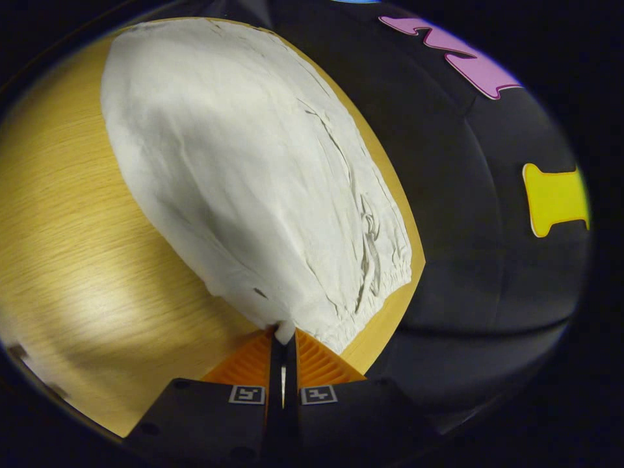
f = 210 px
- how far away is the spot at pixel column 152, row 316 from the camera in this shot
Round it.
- about 8 centimeters
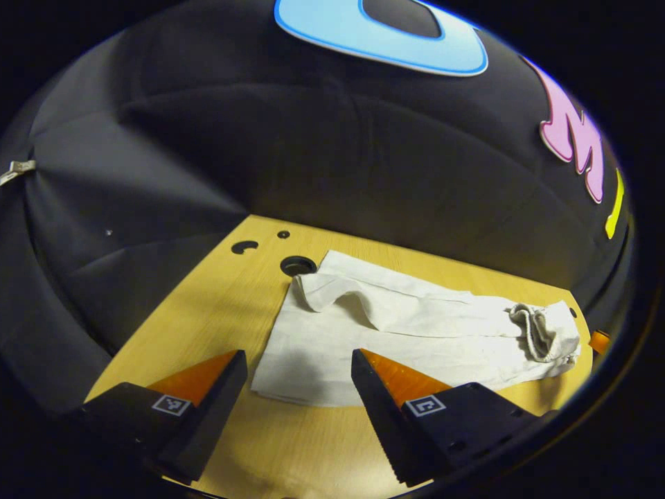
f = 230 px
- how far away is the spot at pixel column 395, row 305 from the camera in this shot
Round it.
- about 28 centimeters
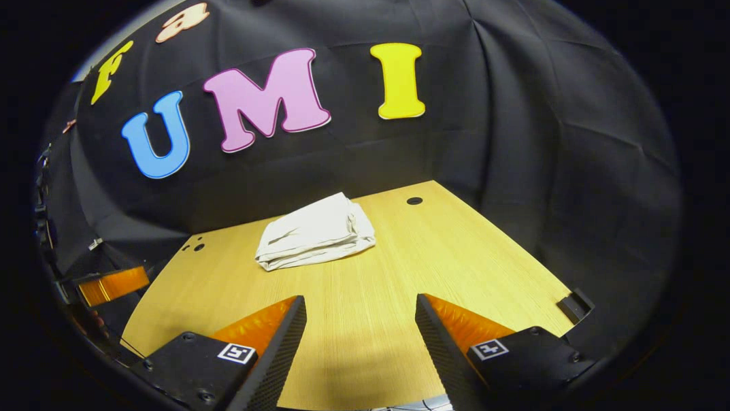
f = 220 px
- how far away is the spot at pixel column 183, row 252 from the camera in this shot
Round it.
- about 67 centimeters
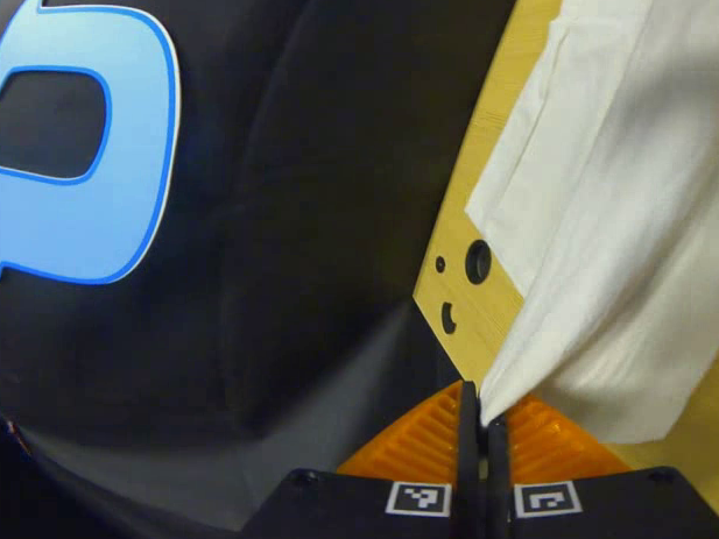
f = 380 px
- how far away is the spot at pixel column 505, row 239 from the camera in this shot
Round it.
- about 36 centimeters
